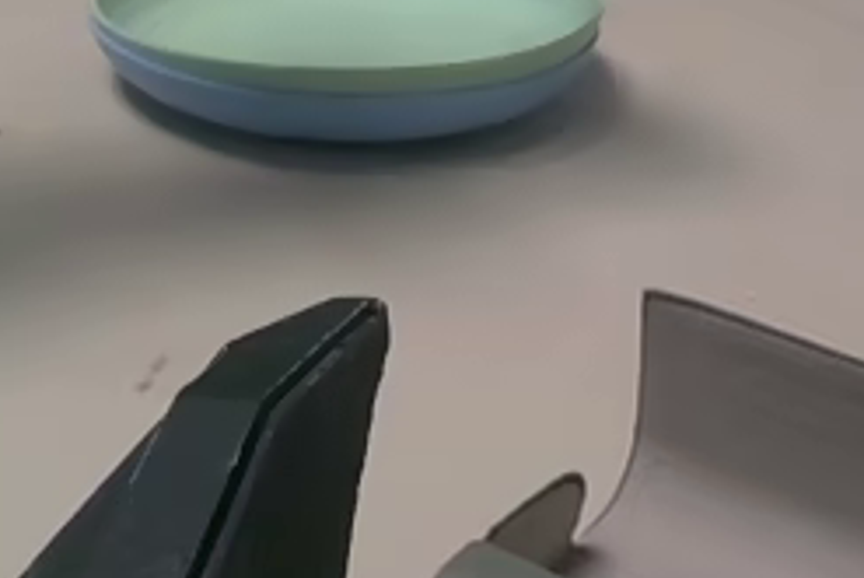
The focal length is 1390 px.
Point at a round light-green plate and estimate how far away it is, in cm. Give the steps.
Pixel: (295, 12)
Endpoints: (96, 14), (599, 14)
Size in the image = 599 - 96 = 503 px
Physical size ≈ 18.6 cm
Distance = focal length · physical size / size in the image = 1390 · 18.6 / 503 = 51.4 cm
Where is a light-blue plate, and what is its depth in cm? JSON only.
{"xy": [313, 117], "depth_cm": 44.8}
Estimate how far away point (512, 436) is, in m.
0.328
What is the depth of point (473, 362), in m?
0.356
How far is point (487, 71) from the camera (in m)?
0.453
